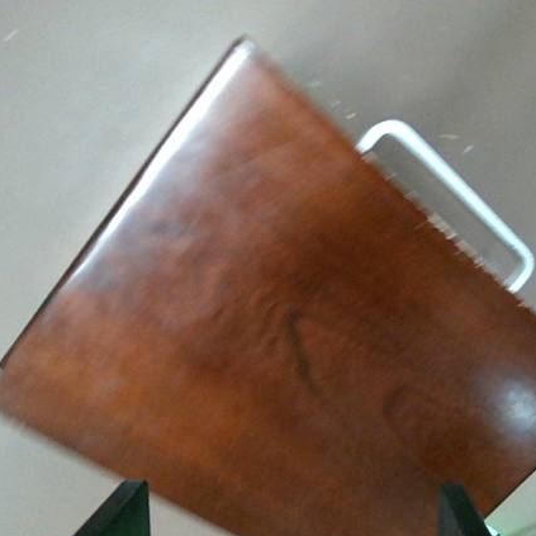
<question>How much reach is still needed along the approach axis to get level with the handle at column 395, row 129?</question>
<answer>Roughly 0.327 metres ahead of the tips.</answer>
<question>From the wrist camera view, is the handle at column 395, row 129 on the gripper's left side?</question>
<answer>no</answer>
